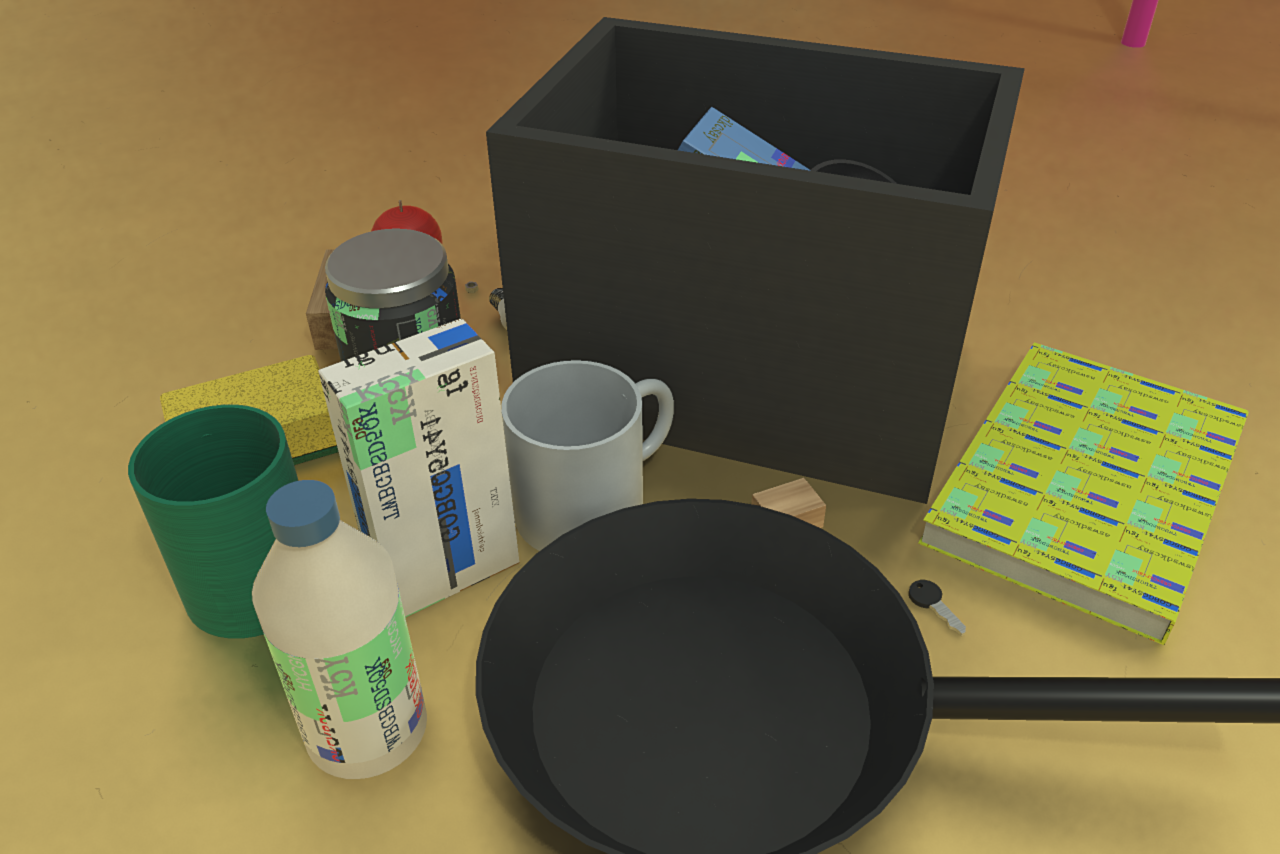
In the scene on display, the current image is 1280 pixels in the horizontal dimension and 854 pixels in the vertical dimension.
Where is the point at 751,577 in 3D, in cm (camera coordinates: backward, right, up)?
(-67.0, 6.8, -9.2)

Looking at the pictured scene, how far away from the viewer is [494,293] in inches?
34.97

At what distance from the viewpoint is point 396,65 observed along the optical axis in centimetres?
129.3

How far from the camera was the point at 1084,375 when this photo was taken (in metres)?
0.797

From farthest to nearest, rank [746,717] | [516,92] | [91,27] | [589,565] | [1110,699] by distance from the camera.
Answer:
[91,27] → [516,92] → [589,565] → [746,717] → [1110,699]

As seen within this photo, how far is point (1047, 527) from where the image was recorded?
0.681 meters

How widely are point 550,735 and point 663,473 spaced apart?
0.221m

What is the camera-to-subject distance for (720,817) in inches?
21.80

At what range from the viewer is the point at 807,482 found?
0.716 metres

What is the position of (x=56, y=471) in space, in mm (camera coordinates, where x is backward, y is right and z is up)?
(-760, -406, -31)

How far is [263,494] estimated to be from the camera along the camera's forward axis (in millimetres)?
596

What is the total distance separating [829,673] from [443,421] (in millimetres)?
259

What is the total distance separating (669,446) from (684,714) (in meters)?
0.226

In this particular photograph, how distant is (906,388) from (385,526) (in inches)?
12.73

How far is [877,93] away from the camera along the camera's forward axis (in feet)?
2.487

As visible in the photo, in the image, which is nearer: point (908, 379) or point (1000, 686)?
point (1000, 686)

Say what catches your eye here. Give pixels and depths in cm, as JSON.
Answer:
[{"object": "book", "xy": [1090, 489], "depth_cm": 70.6}, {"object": "bottle", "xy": [338, 636], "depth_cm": 50.3}]

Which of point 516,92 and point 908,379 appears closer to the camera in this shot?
point 908,379
